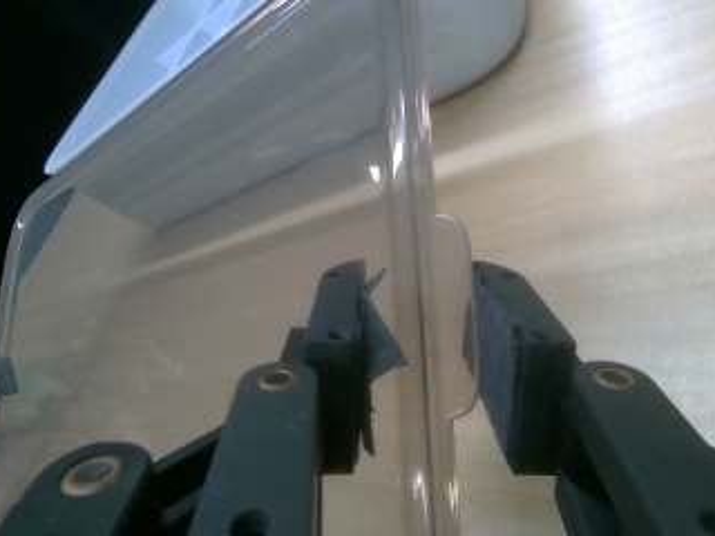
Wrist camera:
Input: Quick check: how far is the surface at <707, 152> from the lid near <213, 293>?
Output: approximately 21.6 centimetres
